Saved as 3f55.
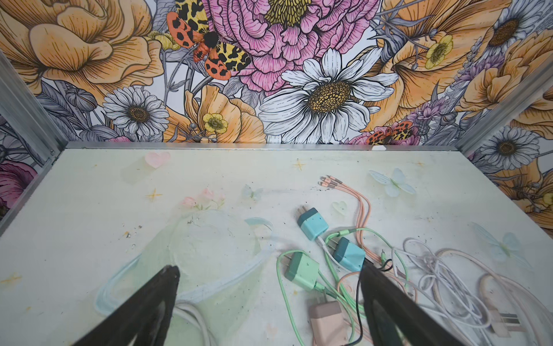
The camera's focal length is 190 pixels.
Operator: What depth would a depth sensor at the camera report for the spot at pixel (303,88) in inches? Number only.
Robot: 18
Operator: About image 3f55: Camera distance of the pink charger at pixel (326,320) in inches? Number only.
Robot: 10
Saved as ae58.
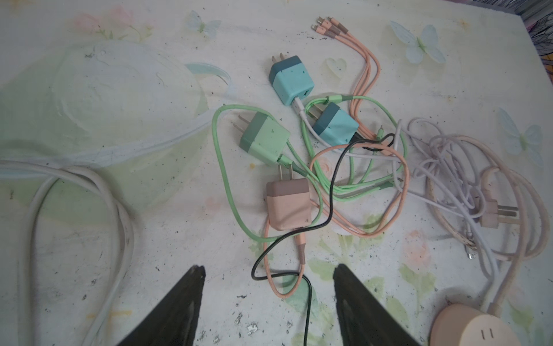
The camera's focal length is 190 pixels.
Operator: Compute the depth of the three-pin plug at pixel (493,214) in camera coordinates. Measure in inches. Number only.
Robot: 10
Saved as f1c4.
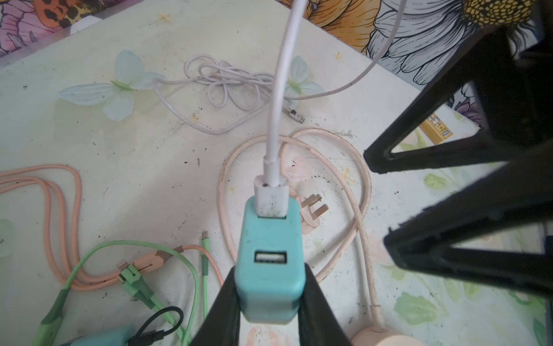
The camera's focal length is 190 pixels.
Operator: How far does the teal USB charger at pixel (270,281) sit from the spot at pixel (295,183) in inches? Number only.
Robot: 7
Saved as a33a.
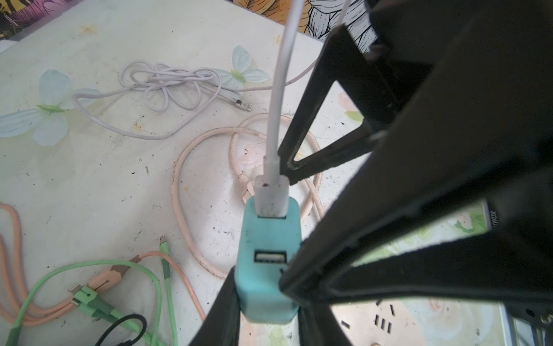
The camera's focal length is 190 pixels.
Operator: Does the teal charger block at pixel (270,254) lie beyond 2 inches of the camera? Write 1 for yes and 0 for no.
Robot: 1
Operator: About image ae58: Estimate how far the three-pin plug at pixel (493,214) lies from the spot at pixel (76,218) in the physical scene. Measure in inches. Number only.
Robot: 19
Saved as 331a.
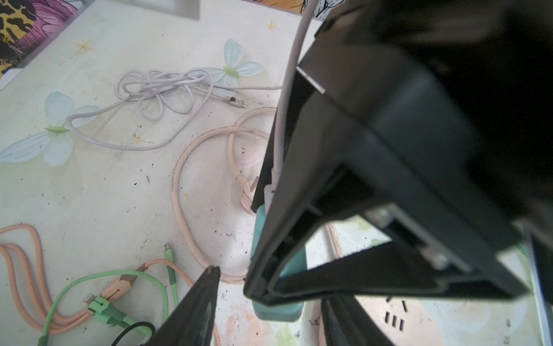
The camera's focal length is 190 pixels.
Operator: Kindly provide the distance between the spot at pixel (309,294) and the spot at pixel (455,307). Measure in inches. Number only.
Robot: 9
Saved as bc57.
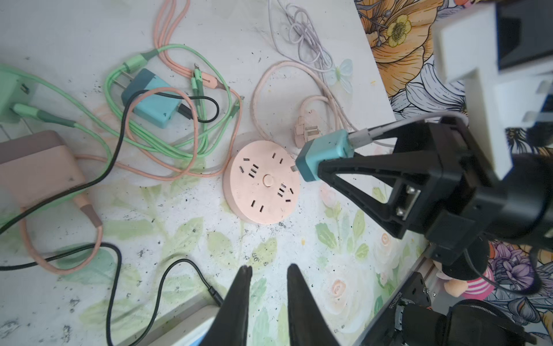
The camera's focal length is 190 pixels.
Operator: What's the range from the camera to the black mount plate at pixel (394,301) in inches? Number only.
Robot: 14
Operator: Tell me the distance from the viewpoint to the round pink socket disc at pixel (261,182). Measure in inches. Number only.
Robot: 10
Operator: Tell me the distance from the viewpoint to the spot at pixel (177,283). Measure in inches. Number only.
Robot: 8
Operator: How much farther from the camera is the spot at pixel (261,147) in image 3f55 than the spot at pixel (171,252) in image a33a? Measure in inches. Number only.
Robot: 13
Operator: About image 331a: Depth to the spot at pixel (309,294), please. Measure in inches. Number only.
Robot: 3
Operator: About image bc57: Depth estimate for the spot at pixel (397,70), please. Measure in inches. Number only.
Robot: 21
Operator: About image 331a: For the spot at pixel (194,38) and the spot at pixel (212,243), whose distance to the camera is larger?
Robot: spot at pixel (194,38)
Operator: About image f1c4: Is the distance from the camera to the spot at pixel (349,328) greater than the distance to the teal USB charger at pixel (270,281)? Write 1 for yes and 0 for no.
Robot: 1
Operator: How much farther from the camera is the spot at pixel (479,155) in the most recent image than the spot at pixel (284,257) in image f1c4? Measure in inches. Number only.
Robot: 2
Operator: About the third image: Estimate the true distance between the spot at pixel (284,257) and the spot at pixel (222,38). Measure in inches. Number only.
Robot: 14
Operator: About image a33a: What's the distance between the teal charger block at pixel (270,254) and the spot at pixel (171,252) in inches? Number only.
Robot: 7
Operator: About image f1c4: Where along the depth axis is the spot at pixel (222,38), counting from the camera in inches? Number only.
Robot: 13
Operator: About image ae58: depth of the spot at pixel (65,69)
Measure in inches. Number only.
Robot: 8
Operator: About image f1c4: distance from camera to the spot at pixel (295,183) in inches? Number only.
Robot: 10
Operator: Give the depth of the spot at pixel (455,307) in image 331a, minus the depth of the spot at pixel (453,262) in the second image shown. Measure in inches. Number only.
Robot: -2
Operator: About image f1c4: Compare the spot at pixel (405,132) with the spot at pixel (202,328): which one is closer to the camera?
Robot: spot at pixel (202,328)
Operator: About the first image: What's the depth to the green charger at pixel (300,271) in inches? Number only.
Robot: 12
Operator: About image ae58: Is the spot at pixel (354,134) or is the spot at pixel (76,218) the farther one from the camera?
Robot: spot at pixel (354,134)
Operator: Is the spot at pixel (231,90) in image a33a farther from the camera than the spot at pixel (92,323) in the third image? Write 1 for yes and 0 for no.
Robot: 1
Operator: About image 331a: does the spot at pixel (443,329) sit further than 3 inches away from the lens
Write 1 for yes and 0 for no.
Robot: 1
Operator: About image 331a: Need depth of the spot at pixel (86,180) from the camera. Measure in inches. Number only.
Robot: 9
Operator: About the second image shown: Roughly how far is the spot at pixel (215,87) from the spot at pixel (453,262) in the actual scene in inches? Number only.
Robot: 15
